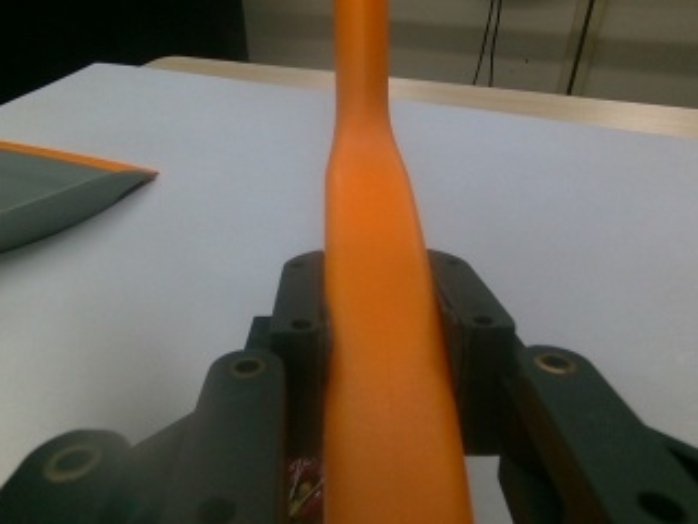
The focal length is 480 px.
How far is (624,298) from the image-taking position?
0.210 meters

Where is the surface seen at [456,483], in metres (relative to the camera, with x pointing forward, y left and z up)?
(0.066, -0.015, -0.031)

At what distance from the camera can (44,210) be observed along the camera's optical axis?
0.253 meters

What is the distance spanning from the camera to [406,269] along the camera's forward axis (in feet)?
0.292

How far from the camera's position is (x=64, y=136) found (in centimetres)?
37.6

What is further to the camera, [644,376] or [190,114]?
[190,114]

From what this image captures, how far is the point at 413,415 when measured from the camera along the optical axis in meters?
0.073

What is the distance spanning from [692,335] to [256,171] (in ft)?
0.812

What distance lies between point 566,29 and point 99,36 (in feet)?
3.758

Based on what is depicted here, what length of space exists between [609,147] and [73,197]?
33.0 centimetres

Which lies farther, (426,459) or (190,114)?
(190,114)

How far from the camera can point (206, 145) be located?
346 mm

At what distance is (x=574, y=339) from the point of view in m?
0.194

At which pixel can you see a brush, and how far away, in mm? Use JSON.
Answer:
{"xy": [380, 317], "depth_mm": 84}

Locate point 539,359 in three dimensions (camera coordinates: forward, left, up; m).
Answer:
(0.071, -0.028, -0.014)

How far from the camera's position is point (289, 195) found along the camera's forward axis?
0.944 ft

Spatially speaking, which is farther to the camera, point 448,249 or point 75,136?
point 75,136

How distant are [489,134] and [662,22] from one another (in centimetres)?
117.8
